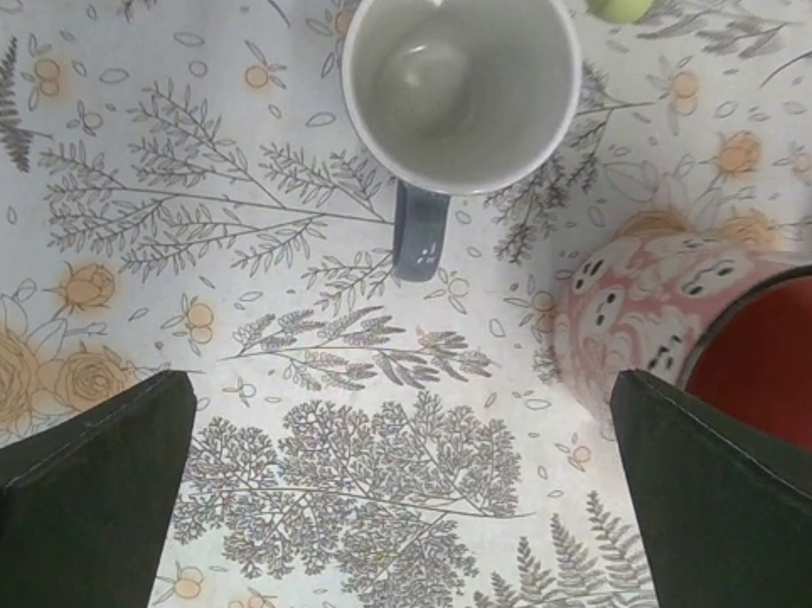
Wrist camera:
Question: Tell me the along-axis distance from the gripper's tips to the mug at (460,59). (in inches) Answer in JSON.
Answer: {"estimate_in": 6.8}

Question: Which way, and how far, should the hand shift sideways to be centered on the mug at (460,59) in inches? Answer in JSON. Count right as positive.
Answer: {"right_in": 0.7}

